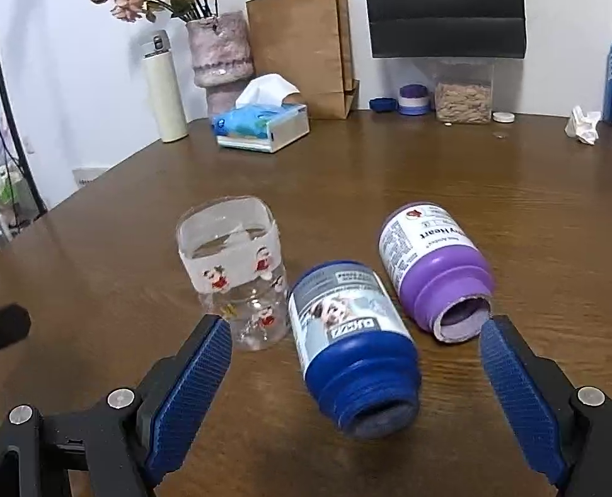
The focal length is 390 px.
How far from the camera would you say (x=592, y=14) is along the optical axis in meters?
0.447

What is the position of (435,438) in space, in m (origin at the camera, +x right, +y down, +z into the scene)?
(0.068, 0.108, 0.189)

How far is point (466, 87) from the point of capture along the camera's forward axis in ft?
1.827

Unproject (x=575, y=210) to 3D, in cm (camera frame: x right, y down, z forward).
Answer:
(28.1, -3.5, 33.3)

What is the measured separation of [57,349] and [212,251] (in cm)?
21.1

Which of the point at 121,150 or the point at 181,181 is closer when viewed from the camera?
the point at 181,181

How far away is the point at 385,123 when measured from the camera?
0.642m

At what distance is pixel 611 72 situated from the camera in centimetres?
47.2

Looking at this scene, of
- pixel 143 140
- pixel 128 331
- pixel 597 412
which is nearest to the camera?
pixel 597 412

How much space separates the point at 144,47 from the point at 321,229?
1.890ft

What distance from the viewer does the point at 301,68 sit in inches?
26.82

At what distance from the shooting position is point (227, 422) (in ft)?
0.731

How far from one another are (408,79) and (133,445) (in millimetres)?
749

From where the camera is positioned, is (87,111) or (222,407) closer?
(222,407)

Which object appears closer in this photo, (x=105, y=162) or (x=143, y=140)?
(x=143, y=140)

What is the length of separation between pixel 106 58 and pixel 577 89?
1.209 metres

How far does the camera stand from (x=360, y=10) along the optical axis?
2.067 ft

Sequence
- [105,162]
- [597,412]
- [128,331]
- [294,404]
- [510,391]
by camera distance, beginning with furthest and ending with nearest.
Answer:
[105,162]
[128,331]
[294,404]
[510,391]
[597,412]

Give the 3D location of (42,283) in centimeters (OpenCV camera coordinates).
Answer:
(-31.9, 4.9, 38.7)

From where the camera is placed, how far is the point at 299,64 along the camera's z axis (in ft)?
2.230

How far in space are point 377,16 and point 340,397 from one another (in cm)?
57.2

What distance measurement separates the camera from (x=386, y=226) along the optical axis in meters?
0.278

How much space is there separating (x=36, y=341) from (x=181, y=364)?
32.7 centimetres
